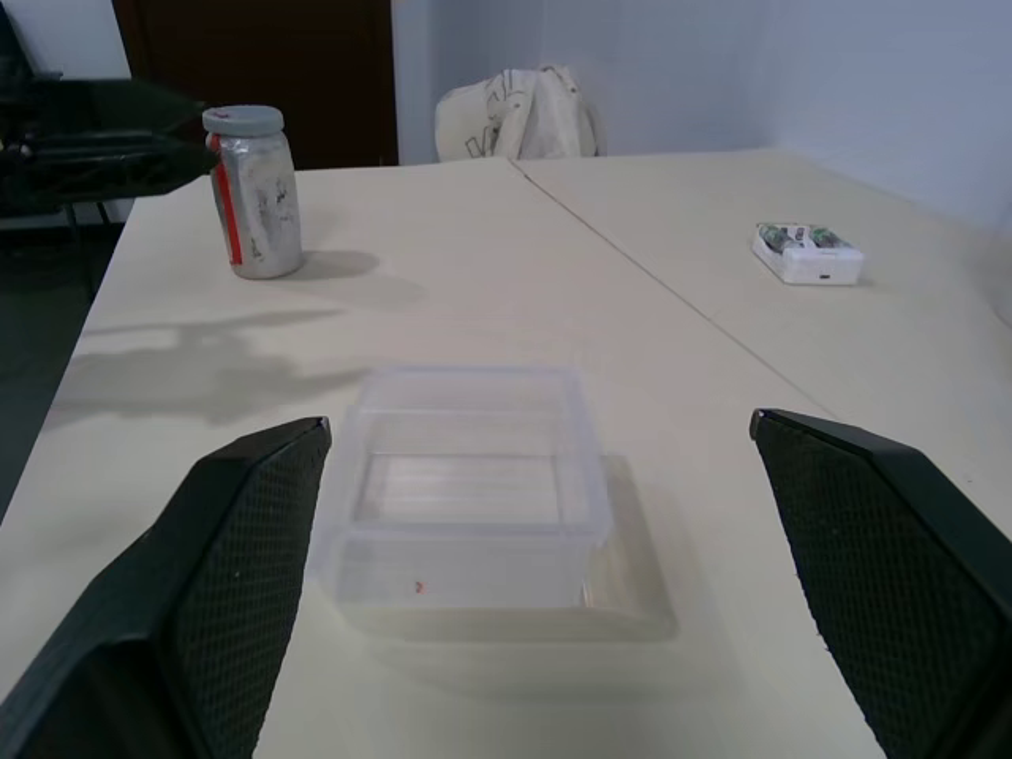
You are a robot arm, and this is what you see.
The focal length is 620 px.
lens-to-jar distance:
413 mm.
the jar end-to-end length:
116 mm.
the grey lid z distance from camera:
398 mm.
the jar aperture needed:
52 mm.
